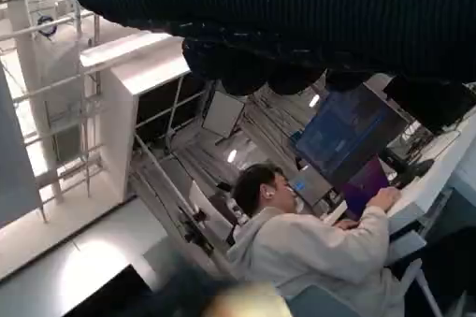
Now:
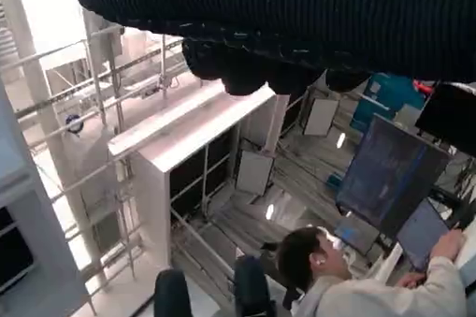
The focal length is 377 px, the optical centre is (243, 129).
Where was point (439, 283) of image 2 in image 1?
[368, 229]
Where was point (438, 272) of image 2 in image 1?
[370, 220]
